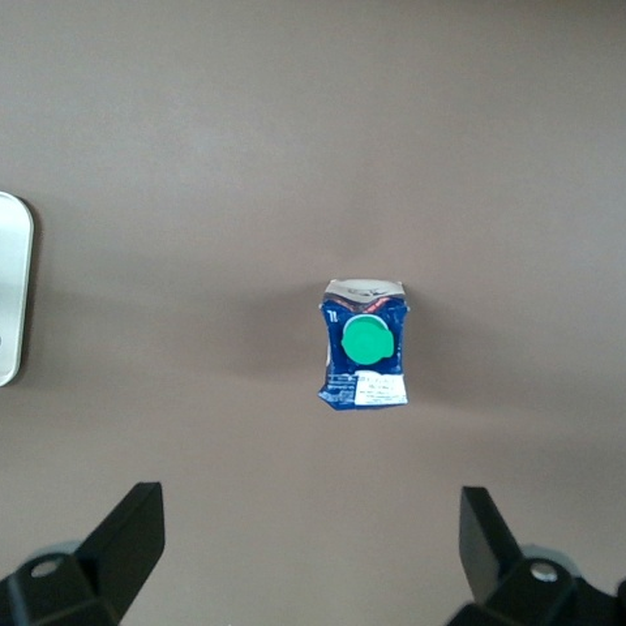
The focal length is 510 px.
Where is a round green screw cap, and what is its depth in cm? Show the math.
Location: (368, 339)
Edges: (356, 317), (378, 360)
Size in the image = √((378 − 356)² + (360 − 317)²) = 48 px
True size ≈ 3.3 cm
Distance = focal length × true size ÷ size in the image = 510 × 3.3 ÷ 48 = 35.1 cm
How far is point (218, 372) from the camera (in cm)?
55.9
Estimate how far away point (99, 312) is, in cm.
55.7
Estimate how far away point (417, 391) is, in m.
0.547
